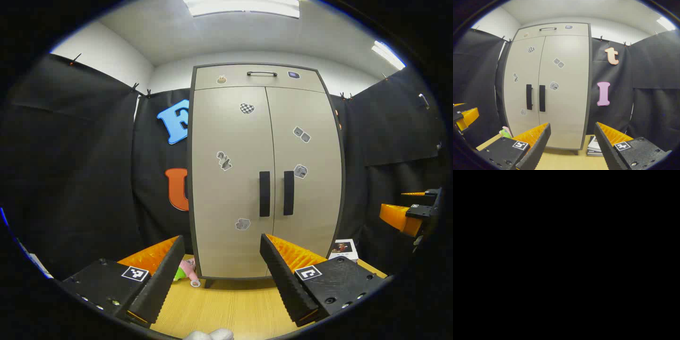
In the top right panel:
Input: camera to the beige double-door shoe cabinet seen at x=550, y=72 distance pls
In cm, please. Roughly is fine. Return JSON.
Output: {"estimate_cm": 41}
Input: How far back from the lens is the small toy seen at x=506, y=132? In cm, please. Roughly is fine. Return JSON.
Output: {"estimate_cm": 50}
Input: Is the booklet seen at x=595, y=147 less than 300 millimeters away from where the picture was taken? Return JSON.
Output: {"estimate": false}
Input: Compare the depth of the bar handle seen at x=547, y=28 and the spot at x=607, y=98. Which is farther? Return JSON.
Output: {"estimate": "spot at x=607, y=98"}
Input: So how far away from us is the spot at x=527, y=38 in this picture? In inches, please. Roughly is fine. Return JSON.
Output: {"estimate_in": 17}
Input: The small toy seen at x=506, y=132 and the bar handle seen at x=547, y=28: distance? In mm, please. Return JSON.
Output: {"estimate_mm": 953}
